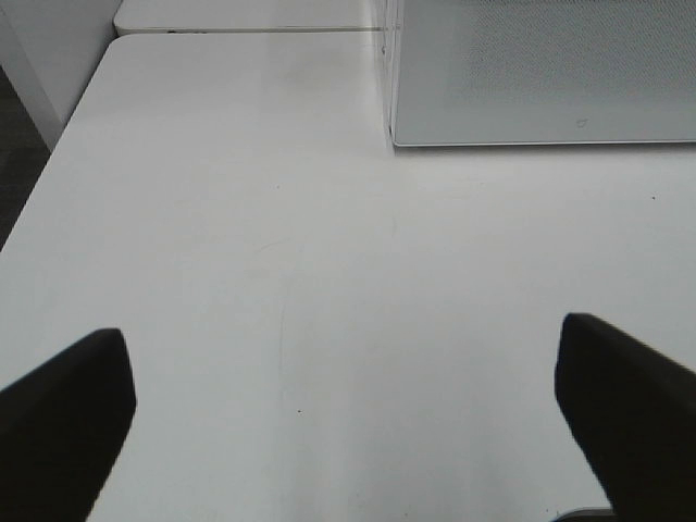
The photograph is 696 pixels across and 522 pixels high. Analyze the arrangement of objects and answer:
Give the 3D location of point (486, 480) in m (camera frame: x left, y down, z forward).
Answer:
(-0.088, 0.152, 0.339)

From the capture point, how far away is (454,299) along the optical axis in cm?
42.8

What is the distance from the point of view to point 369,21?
726 mm

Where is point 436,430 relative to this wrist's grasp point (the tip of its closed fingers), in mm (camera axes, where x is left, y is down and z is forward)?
(-61, 97, 239)

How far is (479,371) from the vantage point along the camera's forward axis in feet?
1.27

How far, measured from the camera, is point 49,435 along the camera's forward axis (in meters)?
0.09

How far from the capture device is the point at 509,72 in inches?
18.38

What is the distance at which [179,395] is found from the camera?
380mm

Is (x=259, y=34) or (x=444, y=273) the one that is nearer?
(x=444, y=273)

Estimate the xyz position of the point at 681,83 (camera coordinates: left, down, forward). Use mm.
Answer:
(-295, -135, 476)

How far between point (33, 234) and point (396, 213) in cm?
32.8

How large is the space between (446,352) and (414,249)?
0.331 feet

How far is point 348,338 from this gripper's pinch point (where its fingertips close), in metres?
0.29

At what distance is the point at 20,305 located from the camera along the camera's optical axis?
0.43 metres

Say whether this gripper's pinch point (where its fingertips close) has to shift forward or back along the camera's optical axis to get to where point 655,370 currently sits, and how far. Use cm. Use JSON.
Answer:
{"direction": "back", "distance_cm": 2.8}

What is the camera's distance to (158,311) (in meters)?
0.43

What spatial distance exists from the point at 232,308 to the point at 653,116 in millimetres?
419

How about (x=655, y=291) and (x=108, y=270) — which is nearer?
(x=655, y=291)

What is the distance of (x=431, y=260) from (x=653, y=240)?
0.623 ft

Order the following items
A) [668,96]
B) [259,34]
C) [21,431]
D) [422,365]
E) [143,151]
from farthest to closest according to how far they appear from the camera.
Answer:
[259,34] > [143,151] > [668,96] > [422,365] > [21,431]

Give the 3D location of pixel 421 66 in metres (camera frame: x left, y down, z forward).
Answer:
(-0.065, -0.146, 0.461)

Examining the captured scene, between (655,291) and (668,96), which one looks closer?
(655,291)

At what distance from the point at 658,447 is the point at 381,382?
11.96 inches

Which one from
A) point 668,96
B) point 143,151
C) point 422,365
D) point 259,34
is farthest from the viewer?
point 259,34

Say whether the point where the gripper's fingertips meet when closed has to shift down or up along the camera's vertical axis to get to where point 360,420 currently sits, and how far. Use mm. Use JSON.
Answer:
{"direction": "down", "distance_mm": 92}

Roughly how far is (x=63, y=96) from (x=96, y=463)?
0.59 m

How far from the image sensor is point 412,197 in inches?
19.88
